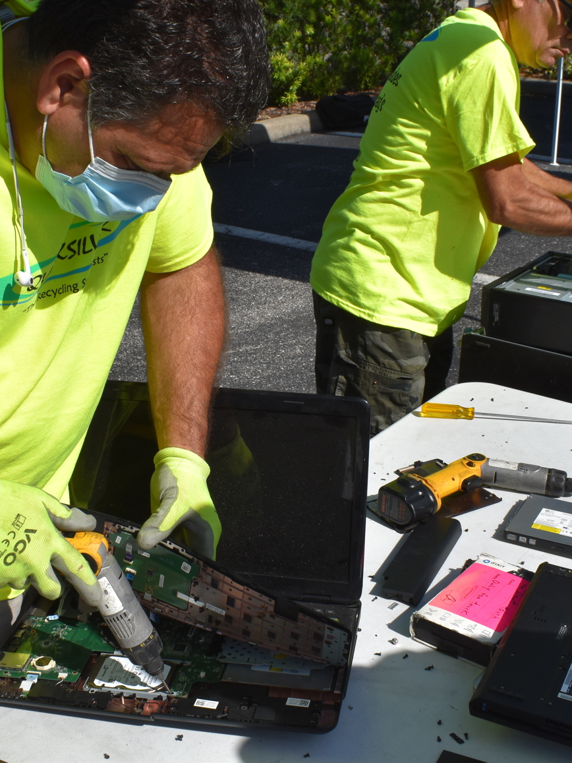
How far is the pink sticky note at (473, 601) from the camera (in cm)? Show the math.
Edge pixels: (438, 593), (511, 621)
Actual size: about 13.7 cm
Size in the image = sqrt((511 - 438)^2 + (621 - 593)^2) = 78 px
Focal length: about 910 px
Distance from the camera = focal length * actual size / size in the image = 910 * 13.7 / 78 = 159.8 cm
